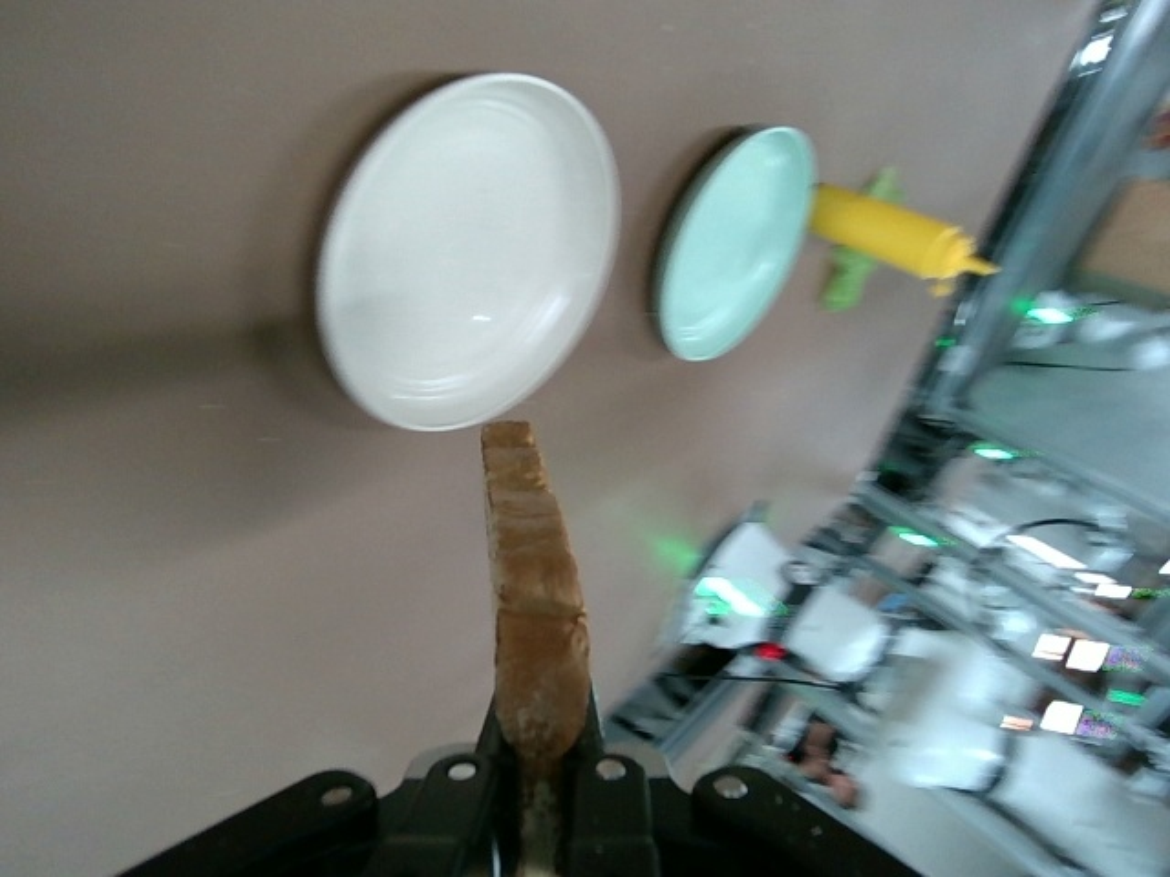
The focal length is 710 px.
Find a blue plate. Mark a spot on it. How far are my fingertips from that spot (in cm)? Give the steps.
Where the fingertips would meet: pixel (546, 714), depth ~ 16.4 cm
Blue plate: pixel (741, 218), depth ~ 61.1 cm
Ahead = object depth - fingertip depth = 61.1 - 16.4 = 44.7 cm
Right of the fingertips ~ 14.0 cm
Down from the fingertips ~ -25.9 cm
Distance = sqrt(ahead**2 + right**2 + down**2) = sqrt(44.7**2 + 14.0**2 + (-25.9)**2) = 53.5 cm
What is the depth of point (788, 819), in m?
0.10
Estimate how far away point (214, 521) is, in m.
0.37
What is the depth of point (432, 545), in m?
0.53
